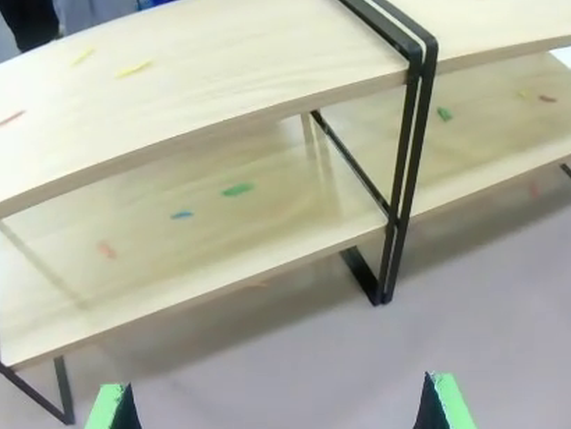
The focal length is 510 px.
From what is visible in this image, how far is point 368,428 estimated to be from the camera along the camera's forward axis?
0.512 meters

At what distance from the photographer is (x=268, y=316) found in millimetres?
606

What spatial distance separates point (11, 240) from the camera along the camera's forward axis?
1.643 feet

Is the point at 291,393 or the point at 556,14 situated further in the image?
the point at 291,393

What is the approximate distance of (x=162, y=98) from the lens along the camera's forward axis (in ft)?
1.123

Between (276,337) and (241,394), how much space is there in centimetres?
8.2

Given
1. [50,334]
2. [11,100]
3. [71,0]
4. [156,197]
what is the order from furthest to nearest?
[71,0] > [156,197] > [50,334] > [11,100]

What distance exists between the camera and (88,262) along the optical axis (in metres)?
0.476

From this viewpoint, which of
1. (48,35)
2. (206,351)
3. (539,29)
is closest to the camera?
(539,29)

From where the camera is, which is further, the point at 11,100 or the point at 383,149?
the point at 383,149

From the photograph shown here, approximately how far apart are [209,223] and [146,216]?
0.226 ft

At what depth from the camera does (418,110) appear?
37.6 centimetres

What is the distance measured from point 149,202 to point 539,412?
0.501m

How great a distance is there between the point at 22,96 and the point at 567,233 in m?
0.698

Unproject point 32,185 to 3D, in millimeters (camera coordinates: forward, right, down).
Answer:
(296, -161, -21)

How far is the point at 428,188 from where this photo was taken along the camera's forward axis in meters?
0.512

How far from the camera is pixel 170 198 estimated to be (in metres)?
0.526

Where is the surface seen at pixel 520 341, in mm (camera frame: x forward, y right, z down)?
(562, 290, 151)

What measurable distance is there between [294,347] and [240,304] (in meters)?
0.090

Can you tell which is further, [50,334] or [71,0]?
[71,0]

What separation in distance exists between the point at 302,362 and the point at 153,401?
0.179 metres

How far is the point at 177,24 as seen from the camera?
0.410 m

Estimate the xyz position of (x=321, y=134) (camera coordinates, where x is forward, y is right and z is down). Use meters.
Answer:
(0.578, 0.041, -0.093)
